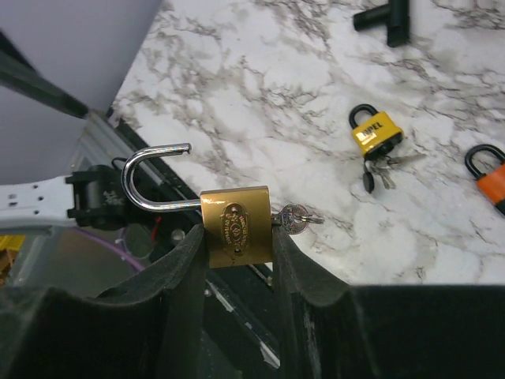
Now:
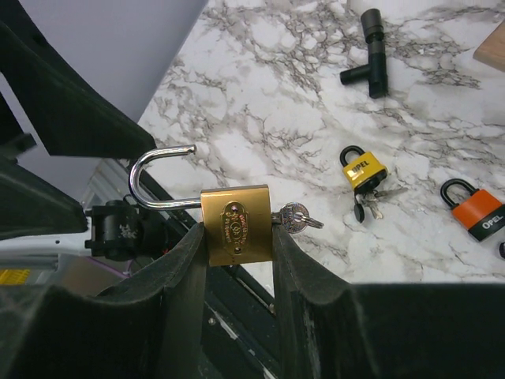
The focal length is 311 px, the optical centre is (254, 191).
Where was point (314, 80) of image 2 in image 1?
[322, 25]
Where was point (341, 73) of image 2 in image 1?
[354, 16]
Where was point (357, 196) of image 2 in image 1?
[366, 162]
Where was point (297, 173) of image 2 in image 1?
[300, 135]
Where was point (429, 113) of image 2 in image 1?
[458, 64]
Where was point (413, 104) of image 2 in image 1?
[439, 54]
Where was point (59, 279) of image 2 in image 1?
[53, 245]
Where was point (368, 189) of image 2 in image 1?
[380, 154]
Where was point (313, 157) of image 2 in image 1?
[318, 117]
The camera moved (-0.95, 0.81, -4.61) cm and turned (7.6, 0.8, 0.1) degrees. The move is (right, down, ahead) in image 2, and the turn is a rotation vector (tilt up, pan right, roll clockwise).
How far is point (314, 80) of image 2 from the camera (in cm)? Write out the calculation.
Match in image 1: (322, 25)
Lens distortion: small
Corrected for the turn = (322, 25) rotated by (-7.6, -0.8, -0.1) degrees = (313, 75)
Disparity in y = 75 − 80 = -5 px, too small to triangulate
Depth ≈ 49.0 cm
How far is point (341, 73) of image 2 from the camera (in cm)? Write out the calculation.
Match in image 1: (354, 16)
Lens distortion: small
Corrected for the turn = (354, 16) rotated by (-7.6, -0.8, -0.1) degrees = (343, 67)
Disparity in y = 67 − 73 = -6 px, too small to triangulate
Depth ≈ 44.9 cm
